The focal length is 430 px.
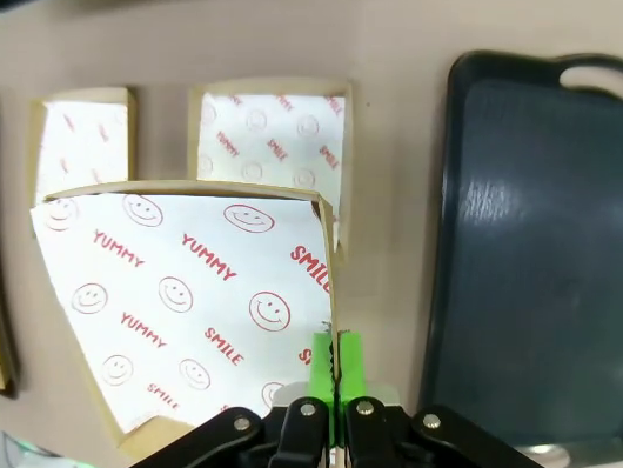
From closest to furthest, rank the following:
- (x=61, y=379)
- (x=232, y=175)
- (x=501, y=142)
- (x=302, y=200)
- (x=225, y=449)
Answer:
(x=225, y=449) < (x=302, y=200) < (x=501, y=142) < (x=232, y=175) < (x=61, y=379)

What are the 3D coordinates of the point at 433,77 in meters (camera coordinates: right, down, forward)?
(0.099, -0.130, 0.325)

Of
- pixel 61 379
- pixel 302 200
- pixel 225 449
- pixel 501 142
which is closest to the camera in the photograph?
pixel 225 449

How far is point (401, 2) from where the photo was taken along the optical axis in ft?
1.039

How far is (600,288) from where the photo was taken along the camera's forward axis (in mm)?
331

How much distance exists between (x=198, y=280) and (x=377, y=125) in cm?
23.7

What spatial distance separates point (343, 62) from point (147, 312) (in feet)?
0.859

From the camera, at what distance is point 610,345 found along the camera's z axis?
1.113 ft

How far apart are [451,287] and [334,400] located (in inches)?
10.46

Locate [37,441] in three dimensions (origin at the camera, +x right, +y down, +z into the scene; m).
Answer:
(-0.409, 0.301, 0.483)

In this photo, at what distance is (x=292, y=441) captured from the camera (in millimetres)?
87

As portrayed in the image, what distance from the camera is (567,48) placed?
301 millimetres

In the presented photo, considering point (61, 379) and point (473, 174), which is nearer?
point (473, 174)

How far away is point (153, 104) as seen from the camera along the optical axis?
0.362 meters

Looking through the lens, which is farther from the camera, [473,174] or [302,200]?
[473,174]

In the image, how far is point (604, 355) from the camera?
34.2 centimetres

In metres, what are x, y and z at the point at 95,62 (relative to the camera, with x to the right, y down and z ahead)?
(-0.215, -0.170, 0.363)

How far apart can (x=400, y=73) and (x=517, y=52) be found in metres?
0.106

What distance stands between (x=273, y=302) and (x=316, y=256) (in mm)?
24

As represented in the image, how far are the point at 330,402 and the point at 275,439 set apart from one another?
0.068ft

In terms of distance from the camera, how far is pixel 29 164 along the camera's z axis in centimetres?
39.2

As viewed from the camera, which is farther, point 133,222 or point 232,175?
point 232,175

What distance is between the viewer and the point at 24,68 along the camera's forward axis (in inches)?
14.81
